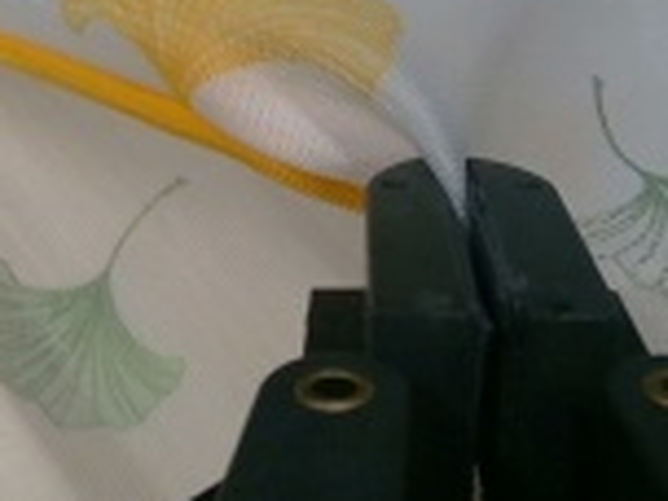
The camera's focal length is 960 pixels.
How far does the camera sit from pixel <90, 419> in centimetres? Round it. Don't use digits.
Answer: twenty centimetres
How far does the camera sit from pixel <41, 2> in centimetres? Round it. Don't use digits.
Answer: seventeen centimetres
How far does the camera sit from pixel <235, 358> in centimetres? Round it. Don't use digits.
Answer: twenty centimetres
